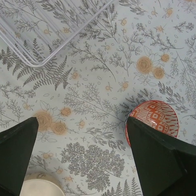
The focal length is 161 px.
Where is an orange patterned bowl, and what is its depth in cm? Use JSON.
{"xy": [154, 118], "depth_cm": 36.8}
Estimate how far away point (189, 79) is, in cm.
39.2
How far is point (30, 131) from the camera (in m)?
0.13
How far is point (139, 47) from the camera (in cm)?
36.6
